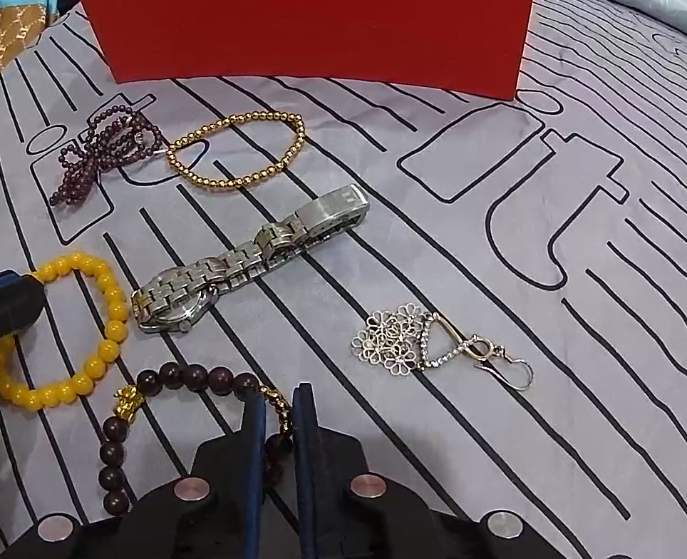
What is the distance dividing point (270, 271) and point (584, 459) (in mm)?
122

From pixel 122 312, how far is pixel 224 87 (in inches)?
5.26

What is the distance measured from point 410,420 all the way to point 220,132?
5.87 inches

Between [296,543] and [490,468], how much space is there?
0.06m

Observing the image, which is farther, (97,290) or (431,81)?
(431,81)

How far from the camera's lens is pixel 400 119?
7.43 inches

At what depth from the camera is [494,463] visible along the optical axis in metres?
0.12

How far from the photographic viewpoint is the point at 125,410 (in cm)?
12.3

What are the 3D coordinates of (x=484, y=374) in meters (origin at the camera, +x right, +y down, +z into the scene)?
(0.044, 0.029, 0.130)

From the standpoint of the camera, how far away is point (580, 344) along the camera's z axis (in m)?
0.13

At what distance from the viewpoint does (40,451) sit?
11.6cm

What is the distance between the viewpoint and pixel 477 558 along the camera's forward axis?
6.4cm

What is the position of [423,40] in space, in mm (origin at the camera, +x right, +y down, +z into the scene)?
(40, -109, 180)

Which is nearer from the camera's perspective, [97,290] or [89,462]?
[89,462]

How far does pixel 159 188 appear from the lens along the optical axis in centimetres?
17.4

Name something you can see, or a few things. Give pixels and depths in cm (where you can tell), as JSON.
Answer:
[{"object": "silver watch", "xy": [234, 263], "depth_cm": 15.0}, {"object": "dark brown bead bracelet", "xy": [177, 377]}, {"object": "gold bead bracelet", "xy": [238, 149]}, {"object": "purple bead strand", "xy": [95, 153]}, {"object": "red open box", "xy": [313, 22], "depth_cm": 18.1}, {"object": "silver flower pendant", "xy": [410, 346], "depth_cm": 13.6}]

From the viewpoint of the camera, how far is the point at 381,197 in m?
0.17

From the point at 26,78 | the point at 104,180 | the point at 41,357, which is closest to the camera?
the point at 41,357
